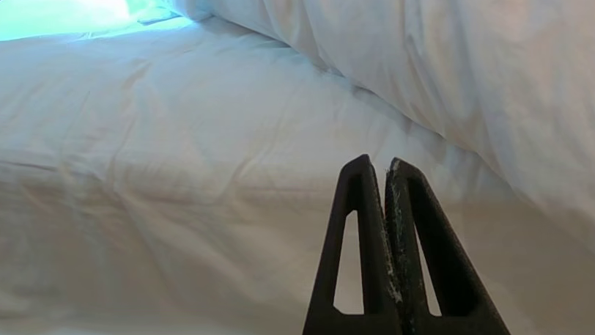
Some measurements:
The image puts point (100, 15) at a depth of 0.620 metres.
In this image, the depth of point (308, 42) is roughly 0.426 metres.
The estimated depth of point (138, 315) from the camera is 0.487 metres.
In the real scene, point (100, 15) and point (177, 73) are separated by 0.220 metres, point to point.
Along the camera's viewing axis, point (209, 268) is 0.419 metres out.
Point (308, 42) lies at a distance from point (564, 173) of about 0.247 metres.
